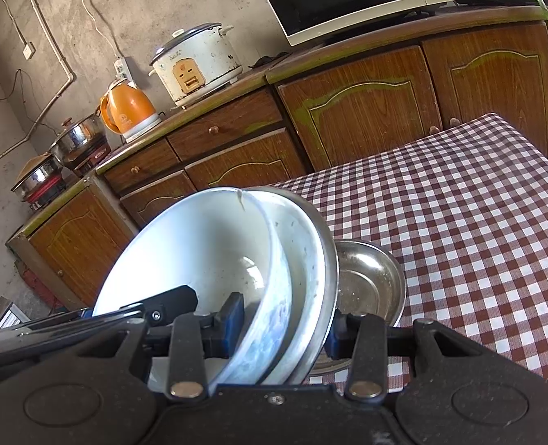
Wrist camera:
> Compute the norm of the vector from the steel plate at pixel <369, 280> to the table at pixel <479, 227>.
Around 187 millimetres.
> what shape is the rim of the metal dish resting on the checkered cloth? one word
Round
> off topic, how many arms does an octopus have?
An octopus has eight arms.
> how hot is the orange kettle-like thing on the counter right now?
Can't tell its temperature from a photo.
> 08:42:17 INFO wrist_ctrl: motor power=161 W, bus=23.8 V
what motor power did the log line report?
161 W
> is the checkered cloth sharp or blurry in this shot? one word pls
Sharp
